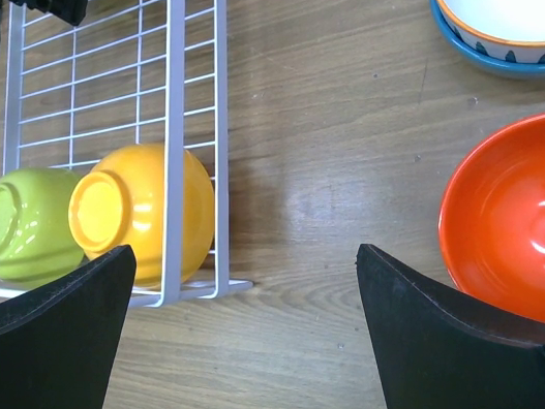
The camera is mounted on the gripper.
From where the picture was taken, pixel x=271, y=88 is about 32.7cm away.
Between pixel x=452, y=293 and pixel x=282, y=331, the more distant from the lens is pixel x=282, y=331.
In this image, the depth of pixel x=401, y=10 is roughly 28.5cm.
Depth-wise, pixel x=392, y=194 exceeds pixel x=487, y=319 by 19.9cm.
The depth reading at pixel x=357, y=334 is 28.1cm.
